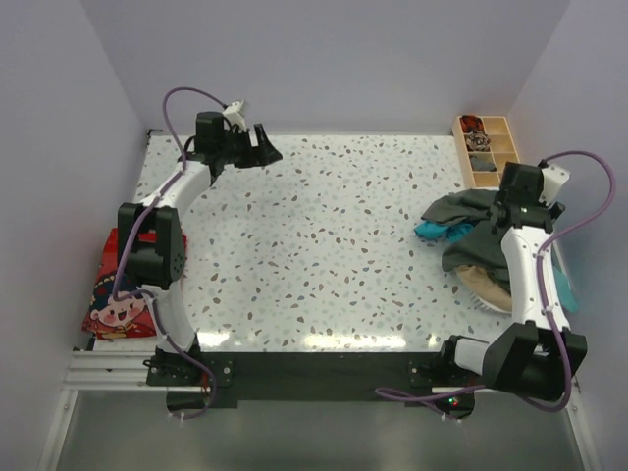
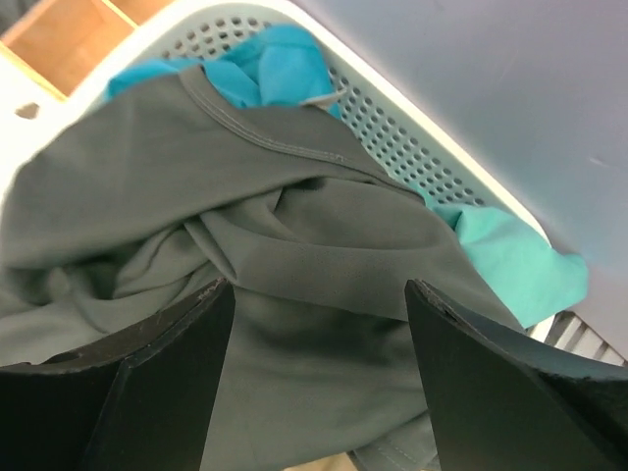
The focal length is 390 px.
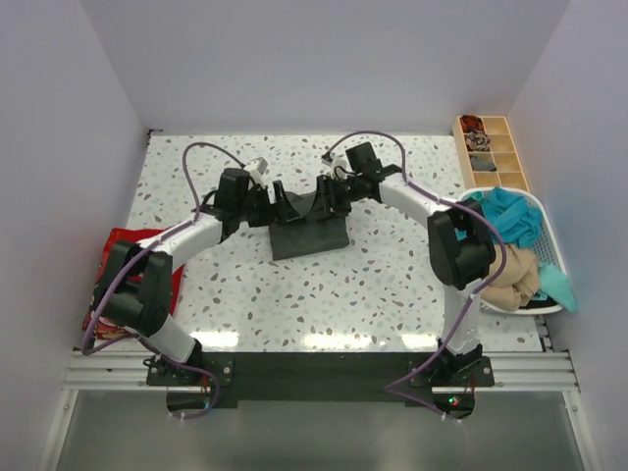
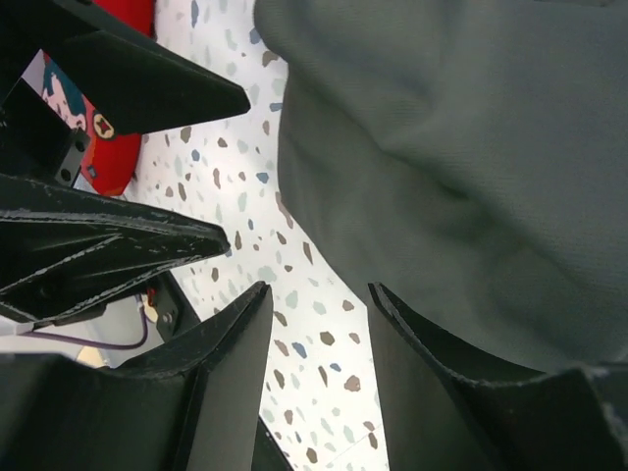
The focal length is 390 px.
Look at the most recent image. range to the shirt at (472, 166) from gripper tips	7.5 cm
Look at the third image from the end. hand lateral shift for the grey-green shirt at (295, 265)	1.2 cm to the left
